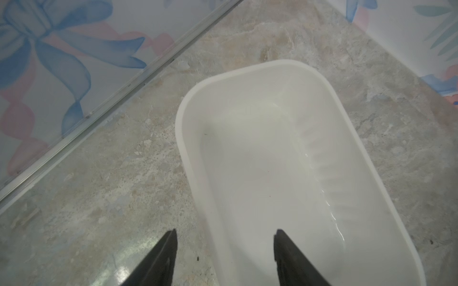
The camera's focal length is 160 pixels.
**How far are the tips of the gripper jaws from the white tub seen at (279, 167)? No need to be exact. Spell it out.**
fourteen centimetres

